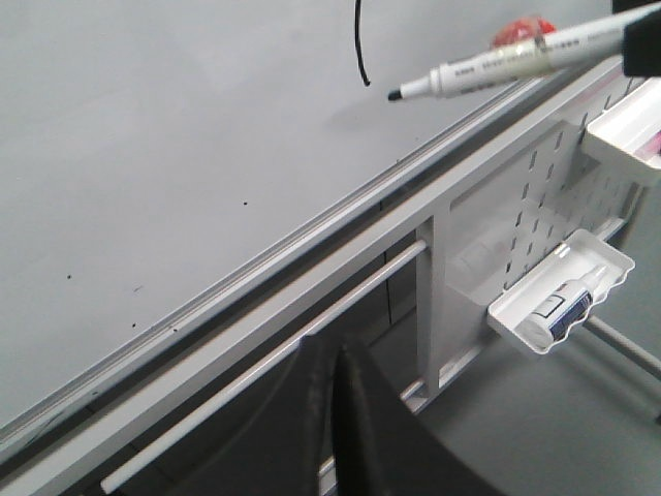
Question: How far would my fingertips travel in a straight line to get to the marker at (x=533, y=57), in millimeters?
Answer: 157 mm

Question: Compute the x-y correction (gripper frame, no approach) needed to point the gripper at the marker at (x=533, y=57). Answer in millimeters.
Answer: right by 83 mm / up by 63 mm

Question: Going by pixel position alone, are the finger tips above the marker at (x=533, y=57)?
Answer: no

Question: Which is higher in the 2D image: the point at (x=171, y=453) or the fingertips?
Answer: the fingertips

